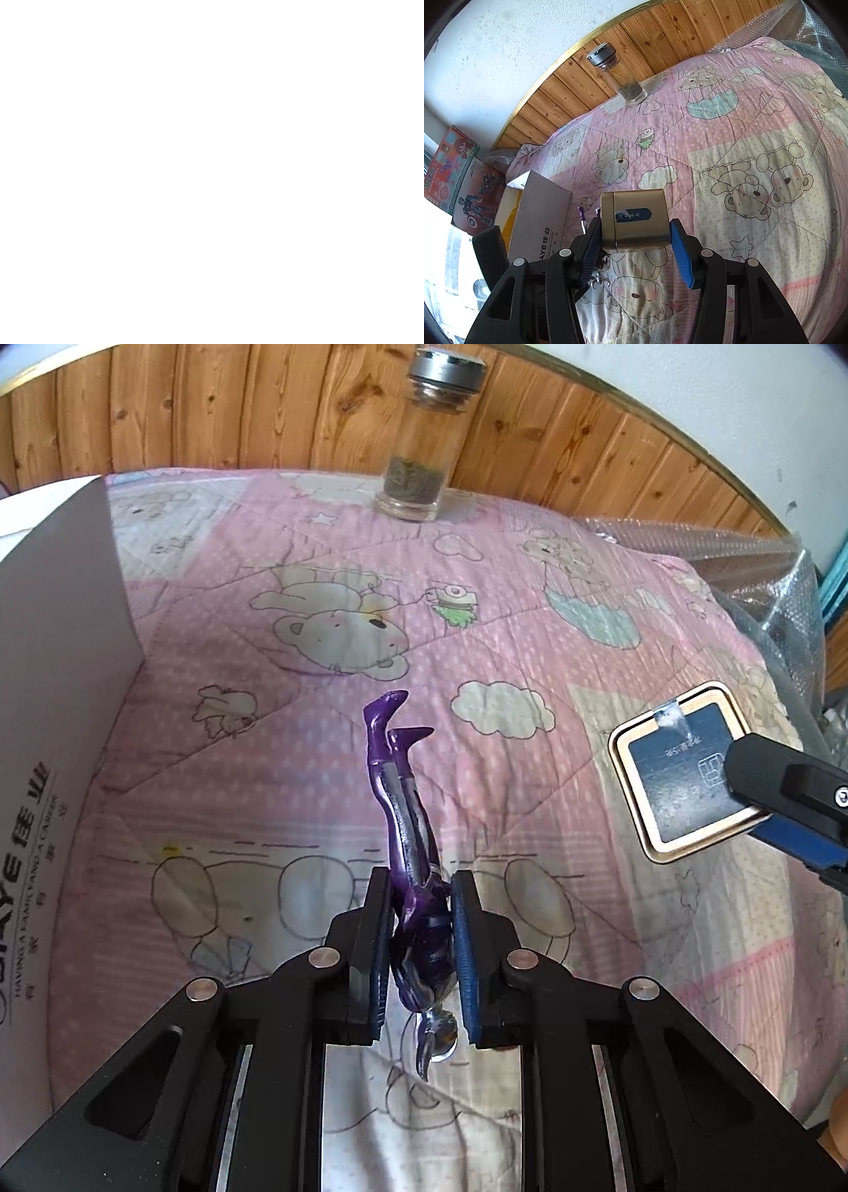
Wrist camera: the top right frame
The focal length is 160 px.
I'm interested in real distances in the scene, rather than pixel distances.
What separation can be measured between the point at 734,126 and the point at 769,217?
15.7 cm

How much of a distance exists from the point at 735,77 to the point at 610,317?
0.52 metres

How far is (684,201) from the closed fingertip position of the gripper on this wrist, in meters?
0.11

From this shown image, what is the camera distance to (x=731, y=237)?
0.534ft

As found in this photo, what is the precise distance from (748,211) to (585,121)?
1.792 ft

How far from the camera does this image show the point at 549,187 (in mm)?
323

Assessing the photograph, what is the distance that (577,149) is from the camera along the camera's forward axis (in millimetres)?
460

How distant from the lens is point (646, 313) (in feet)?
0.54

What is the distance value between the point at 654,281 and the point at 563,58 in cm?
61.1

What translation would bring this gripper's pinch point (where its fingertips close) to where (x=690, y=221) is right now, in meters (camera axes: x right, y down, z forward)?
(0.070, 0.019, 0.073)

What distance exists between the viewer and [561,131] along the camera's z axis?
62.3cm

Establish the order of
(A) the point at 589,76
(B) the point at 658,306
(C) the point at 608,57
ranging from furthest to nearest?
(A) the point at 589,76, (C) the point at 608,57, (B) the point at 658,306

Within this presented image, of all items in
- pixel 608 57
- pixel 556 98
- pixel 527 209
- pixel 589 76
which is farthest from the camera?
pixel 556 98

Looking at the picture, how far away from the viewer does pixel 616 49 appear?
36.7 centimetres

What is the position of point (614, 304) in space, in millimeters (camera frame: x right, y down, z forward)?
(-34, 192, 195)

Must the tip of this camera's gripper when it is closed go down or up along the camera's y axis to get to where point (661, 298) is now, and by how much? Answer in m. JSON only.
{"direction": "down", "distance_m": 0.118}

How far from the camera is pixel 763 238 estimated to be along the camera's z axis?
0.454ft

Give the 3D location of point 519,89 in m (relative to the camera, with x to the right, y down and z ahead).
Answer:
(-0.451, -0.350, 0.439)

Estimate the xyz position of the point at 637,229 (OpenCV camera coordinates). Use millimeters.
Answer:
(1, 36, 115)

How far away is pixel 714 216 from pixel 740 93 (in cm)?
24.8

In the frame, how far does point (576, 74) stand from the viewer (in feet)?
1.43

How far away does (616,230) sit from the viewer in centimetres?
11.3

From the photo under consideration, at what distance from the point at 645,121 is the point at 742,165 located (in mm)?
229

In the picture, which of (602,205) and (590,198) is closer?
(602,205)

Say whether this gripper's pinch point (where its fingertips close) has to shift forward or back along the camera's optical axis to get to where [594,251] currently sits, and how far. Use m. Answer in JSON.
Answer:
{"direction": "back", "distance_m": 0.035}

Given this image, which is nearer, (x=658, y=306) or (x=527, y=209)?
(x=658, y=306)

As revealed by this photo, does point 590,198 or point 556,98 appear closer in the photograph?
point 590,198
